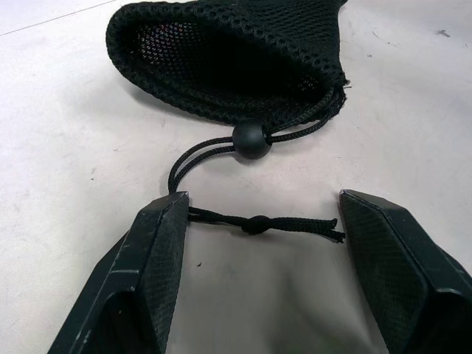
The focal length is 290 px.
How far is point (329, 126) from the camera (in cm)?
12.6
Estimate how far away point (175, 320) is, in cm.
8.2
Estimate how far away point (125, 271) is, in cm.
6.0
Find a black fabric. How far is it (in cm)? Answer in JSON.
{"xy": [199, 64], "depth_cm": 12.8}
